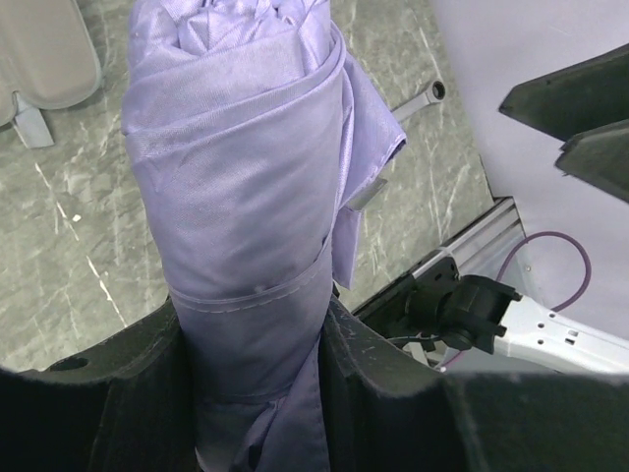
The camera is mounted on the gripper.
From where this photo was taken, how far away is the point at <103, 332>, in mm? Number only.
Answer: 405
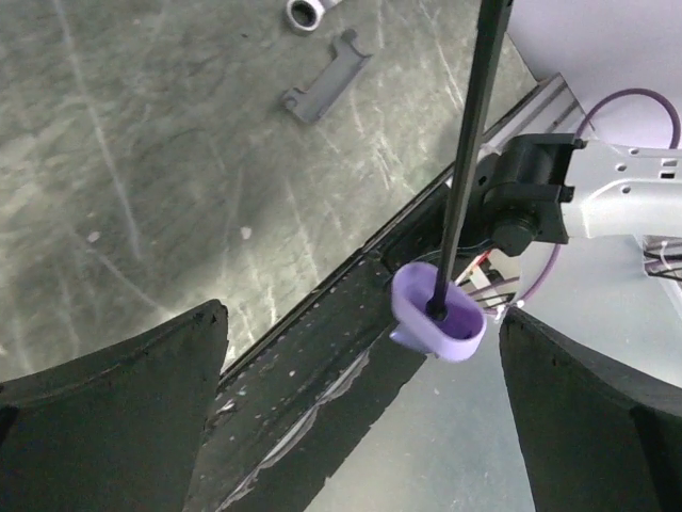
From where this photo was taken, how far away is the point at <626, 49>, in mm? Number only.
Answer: 518
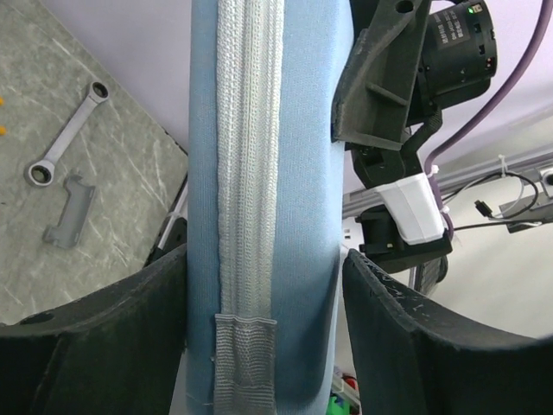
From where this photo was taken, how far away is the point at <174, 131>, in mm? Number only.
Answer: 779
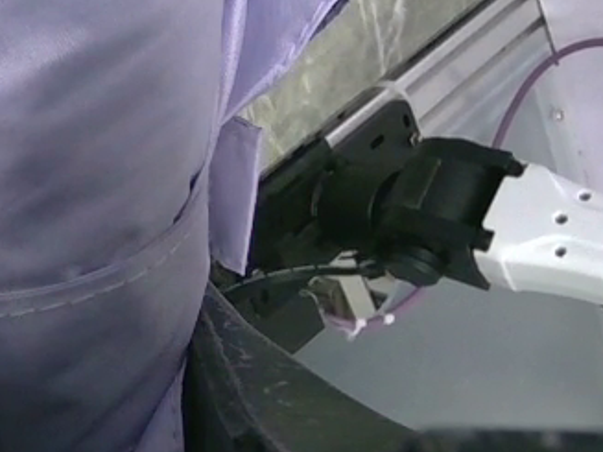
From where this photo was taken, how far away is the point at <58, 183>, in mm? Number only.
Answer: 78
